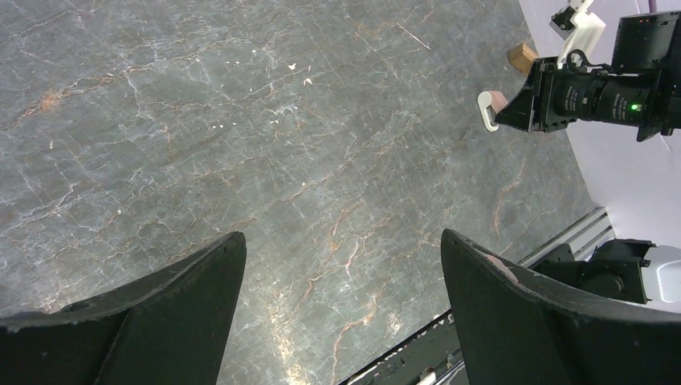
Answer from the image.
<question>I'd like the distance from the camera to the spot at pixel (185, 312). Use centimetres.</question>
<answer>9.2 centimetres</answer>
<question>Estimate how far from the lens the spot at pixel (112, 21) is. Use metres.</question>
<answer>0.317 metres</answer>
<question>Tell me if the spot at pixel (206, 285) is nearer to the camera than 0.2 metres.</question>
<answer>yes</answer>
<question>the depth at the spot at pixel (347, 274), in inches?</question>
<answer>15.4 inches</answer>
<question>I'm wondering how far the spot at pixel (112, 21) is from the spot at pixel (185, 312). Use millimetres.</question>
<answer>341 millimetres</answer>
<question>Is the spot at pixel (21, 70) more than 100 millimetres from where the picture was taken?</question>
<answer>yes</answer>
